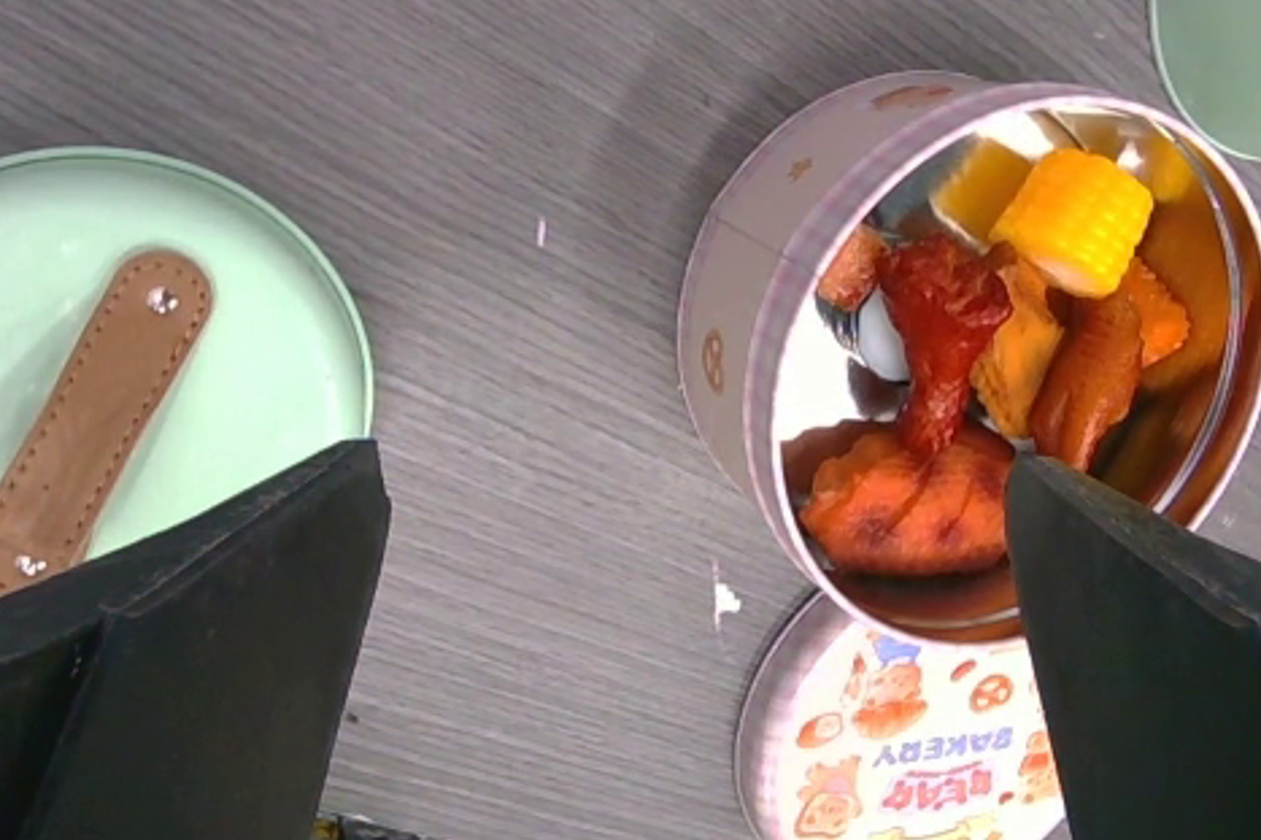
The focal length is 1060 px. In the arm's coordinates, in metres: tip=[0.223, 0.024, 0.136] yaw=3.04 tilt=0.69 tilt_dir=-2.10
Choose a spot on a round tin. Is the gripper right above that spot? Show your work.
Round tin: pixel (897, 768)
Going straight down, the gripper lands at: (533, 291)
Error right in the picture ~ 0.108 m
Error up in the picture ~ -0.157 m
Picture right, in the arm's axes = (cos(yaw), sin(yaw)) = (cos(3.04), sin(3.04)) = (-0.995, 0.101)
Picture up, in the arm's axes = (-sin(yaw), cos(yaw)) = (-0.101, -0.995)
Move = error right * picture right + error up * picture up = 0.108 * (-0.995, 0.101) + (-0.157) * (-0.101, -0.995) = (-0.092, 0.167) m
Goal = tip + move = (0.223, 0.024) + (-0.092, 0.167) = (0.131, 0.191) m
Distance to move = sqrt((-0.092)**2 + 0.167**2) = 0.191 m
Lined up (within 0.02 m)? 0.191 >= 0.02, so no
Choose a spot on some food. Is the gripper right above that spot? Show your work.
Food: pixel (943, 295)
Going straight down, the gripper lands at: (533, 291)
Error right in the picture ~ 0.089 m
Error up in the picture ~ 0.003 m
Picture right, in the arm's axes = (cos(yaw), sin(yaw)) = (cos(3.04), sin(3.04)) = (-0.995, 0.101)
Picture up, in the arm's axes = (-sin(yaw), cos(yaw)) = (-0.101, -0.995)
Move = error right * picture right + error up * picture up = 0.089 * (-0.995, 0.101) + 0.003 * (-0.101, -0.995) = (-0.089, 0.006) m
Goal = tip + move = (0.223, 0.024) + (-0.089, 0.006) = (0.134, 0.030) m
Distance to move = sqrt((-0.089)**2 + 0.006**2) = 0.089 m
Lined up (within 0.02 m)? 0.089 >= 0.02, so no
